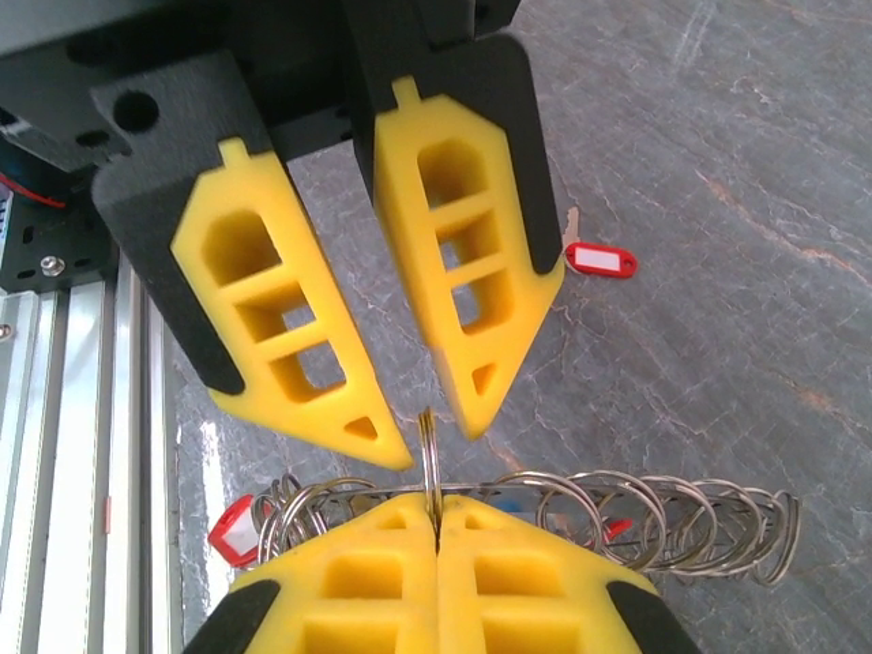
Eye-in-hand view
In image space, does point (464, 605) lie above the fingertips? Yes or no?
No
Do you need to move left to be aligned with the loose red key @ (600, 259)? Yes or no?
No
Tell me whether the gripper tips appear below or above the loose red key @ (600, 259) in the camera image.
Below
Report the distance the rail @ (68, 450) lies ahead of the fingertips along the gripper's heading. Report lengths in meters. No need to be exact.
0.16 m
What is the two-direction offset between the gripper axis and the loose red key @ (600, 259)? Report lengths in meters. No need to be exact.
0.10 m right and 0.04 m down
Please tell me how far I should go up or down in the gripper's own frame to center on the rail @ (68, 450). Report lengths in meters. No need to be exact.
0.12 m down
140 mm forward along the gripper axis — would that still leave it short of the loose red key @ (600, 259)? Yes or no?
Yes
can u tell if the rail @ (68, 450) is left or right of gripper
Left
